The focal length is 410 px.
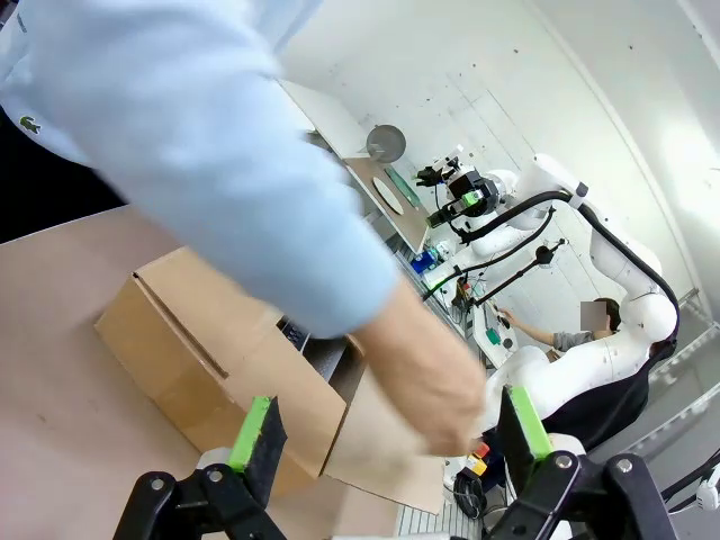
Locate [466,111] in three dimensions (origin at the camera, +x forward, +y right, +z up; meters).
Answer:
(2.890, 0.813, 1.259)

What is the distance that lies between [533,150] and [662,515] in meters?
3.23

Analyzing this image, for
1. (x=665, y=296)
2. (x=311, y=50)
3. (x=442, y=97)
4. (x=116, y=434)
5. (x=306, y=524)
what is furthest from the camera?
(x=442, y=97)

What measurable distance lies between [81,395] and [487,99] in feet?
10.36

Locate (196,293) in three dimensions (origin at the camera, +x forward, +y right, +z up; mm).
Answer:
(347, -147, -15)

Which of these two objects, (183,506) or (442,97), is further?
(442,97)

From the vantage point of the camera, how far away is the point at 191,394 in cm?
34.1

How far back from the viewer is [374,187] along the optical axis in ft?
6.66

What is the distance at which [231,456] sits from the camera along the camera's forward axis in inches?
4.17

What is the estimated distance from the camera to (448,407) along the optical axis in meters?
0.30

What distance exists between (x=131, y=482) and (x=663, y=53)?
292.2cm

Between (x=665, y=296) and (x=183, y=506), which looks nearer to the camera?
(x=183, y=506)

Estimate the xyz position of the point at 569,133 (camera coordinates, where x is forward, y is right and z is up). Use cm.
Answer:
(273.8, 161.9, 110.4)

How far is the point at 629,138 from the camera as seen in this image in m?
2.58

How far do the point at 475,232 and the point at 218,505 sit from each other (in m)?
0.82

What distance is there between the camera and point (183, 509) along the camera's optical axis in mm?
89

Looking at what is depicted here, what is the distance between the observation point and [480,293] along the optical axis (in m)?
2.52

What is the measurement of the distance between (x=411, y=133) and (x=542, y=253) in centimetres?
147.5

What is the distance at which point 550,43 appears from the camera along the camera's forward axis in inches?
99.29

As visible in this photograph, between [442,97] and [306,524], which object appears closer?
[306,524]

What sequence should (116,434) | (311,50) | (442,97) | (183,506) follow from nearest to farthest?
(183,506) → (116,434) → (311,50) → (442,97)

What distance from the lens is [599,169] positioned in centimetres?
276.5

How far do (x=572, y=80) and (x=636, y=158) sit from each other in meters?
0.80
